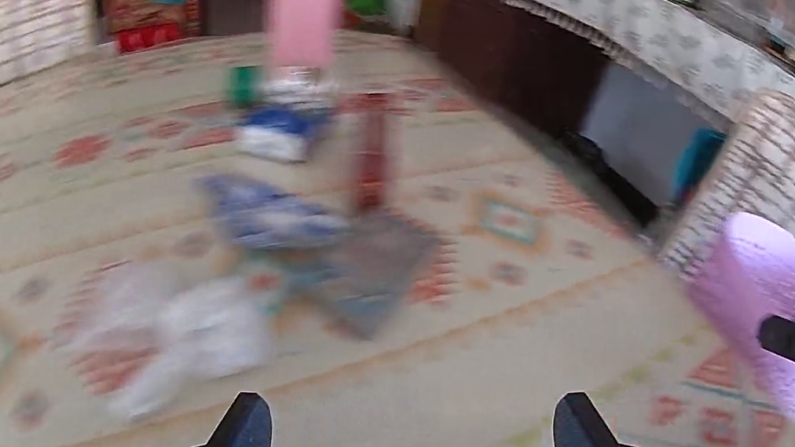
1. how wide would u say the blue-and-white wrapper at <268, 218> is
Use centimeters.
around 3.8 cm
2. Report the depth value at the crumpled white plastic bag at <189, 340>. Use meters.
around 0.212 m
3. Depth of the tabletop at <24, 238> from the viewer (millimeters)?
around 264 mm
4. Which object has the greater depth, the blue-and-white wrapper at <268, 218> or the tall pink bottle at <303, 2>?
the tall pink bottle
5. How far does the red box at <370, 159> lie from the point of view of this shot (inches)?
around 11.5 in
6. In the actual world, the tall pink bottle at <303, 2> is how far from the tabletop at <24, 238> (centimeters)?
around 32.4 cm
